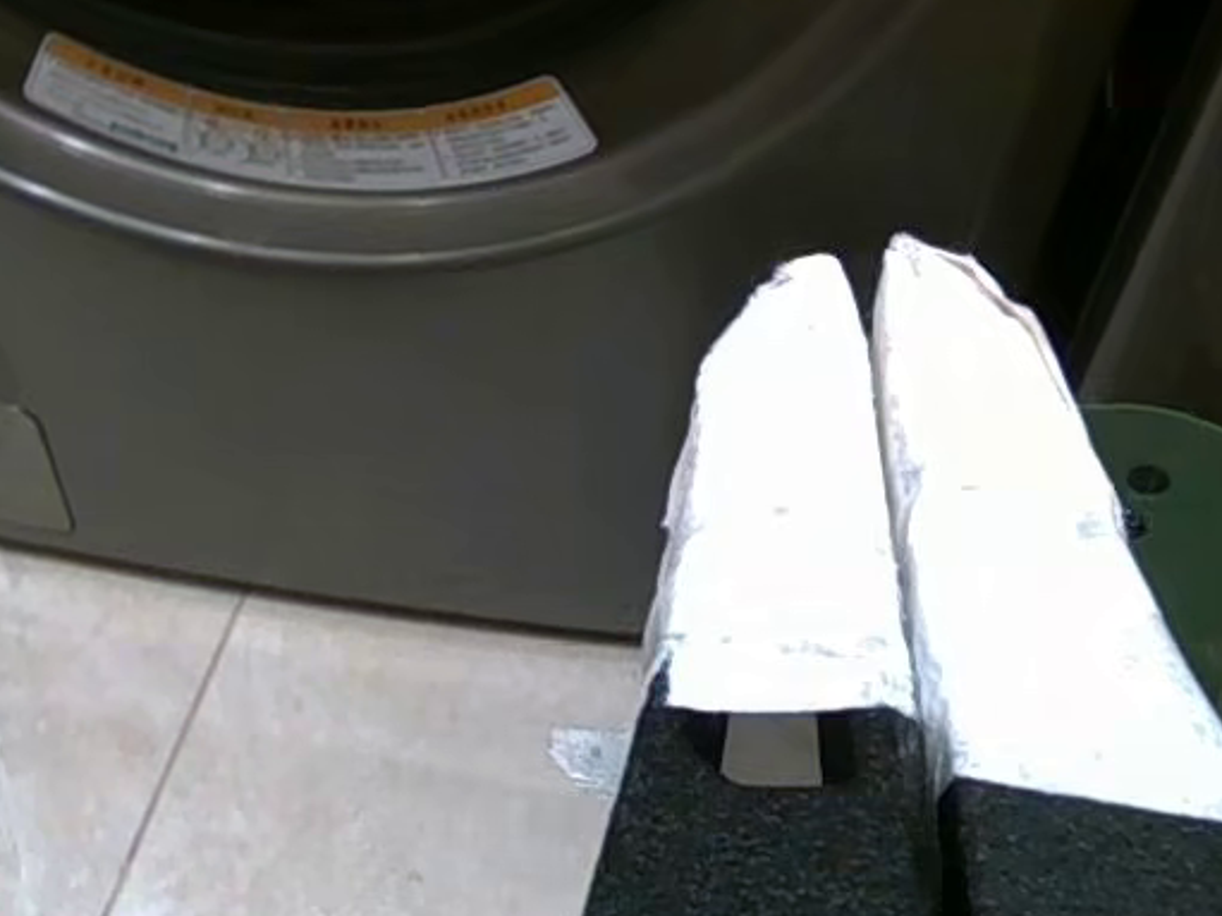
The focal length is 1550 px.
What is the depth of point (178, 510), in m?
0.836
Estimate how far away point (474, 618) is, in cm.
90.2
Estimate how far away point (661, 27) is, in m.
0.629
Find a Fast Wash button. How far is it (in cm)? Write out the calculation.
Pixel: (512, 132)
Edges: (26, 98), (593, 147)
Size in pixels = √((593 − 26)² + (147 − 98)²) = 569 px
Physical size ≈ 24.8 cm
Distance = focal length × physical size / size in pixels = 1550 × 24.8 / 569 = 67.6 cm
